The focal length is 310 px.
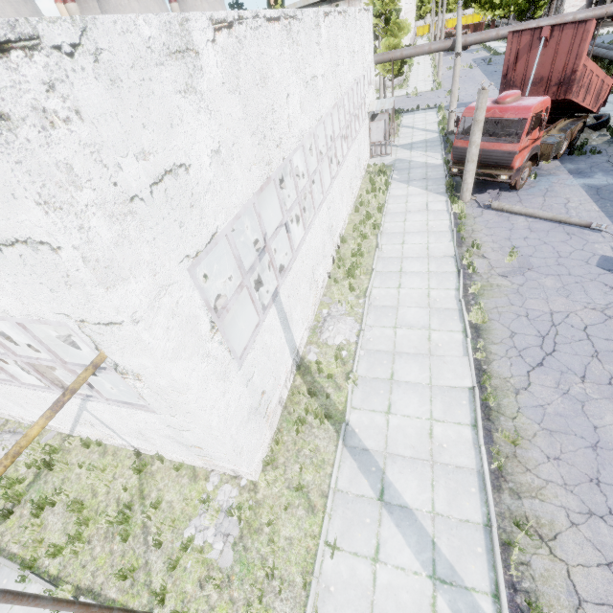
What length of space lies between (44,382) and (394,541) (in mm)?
7886

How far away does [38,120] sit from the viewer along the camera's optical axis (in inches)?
107

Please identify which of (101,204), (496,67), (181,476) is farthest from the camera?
(496,67)

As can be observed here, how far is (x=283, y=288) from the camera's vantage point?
26.8ft

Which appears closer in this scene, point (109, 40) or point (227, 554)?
point (109, 40)

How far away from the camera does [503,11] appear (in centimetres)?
5438

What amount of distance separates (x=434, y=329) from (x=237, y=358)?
6.35 meters

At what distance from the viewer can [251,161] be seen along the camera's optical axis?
6258 millimetres

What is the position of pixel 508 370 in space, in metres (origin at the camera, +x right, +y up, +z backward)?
(5.29, -1.67, -8.05)

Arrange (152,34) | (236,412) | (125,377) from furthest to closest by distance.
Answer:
(236,412), (125,377), (152,34)

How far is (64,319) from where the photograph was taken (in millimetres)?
4105

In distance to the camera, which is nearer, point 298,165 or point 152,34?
point 152,34

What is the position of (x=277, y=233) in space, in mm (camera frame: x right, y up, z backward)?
(-733, 1839, -7691)

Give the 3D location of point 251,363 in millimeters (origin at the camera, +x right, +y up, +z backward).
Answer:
(-1193, -1234, -6637)

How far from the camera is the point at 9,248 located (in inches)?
130

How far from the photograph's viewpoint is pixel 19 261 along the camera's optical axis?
3438 mm

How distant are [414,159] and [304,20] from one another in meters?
13.9

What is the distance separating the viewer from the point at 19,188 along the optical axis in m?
2.64

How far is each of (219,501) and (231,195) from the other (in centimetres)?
663

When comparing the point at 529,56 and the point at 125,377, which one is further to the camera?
the point at 529,56

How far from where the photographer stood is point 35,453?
28.1 feet

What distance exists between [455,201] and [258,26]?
1153 centimetres

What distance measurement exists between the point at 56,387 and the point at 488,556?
356 inches
